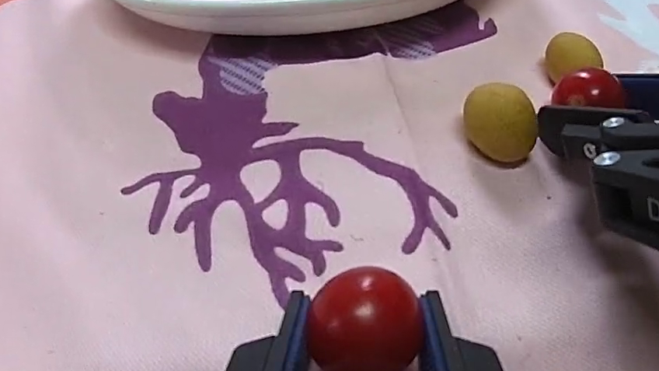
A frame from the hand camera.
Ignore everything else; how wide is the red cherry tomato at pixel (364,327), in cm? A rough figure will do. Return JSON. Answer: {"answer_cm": 3}
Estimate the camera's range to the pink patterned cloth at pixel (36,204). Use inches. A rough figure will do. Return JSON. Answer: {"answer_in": 6}
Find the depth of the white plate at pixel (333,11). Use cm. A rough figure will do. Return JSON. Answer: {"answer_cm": 18}
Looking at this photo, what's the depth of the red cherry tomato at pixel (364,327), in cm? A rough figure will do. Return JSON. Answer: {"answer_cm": 10}
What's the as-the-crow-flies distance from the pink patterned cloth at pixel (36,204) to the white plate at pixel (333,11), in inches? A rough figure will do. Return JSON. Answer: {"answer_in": 5}
